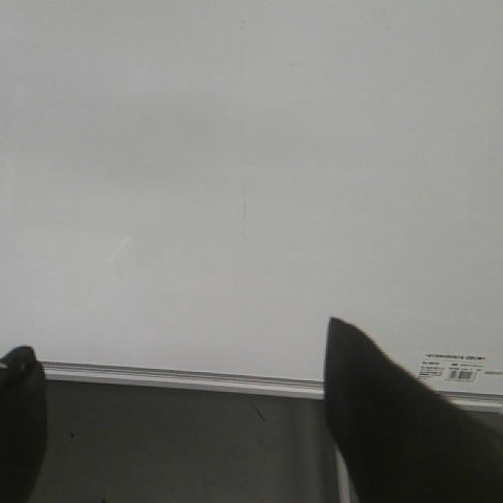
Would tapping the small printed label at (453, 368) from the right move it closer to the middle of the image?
Yes
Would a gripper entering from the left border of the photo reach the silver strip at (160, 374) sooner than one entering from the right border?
Yes
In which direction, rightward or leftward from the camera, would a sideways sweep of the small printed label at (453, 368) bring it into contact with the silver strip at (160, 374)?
Leftward
